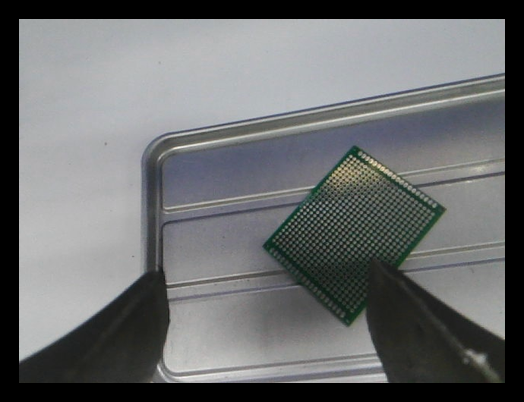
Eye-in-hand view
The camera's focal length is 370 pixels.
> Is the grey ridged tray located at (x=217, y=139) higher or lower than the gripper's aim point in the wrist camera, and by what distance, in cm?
1.9 up
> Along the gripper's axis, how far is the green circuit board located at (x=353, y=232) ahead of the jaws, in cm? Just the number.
8.6
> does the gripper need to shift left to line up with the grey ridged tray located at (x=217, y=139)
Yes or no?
Yes.
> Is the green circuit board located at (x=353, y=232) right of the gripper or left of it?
right
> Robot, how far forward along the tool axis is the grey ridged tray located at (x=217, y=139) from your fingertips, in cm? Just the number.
13.4
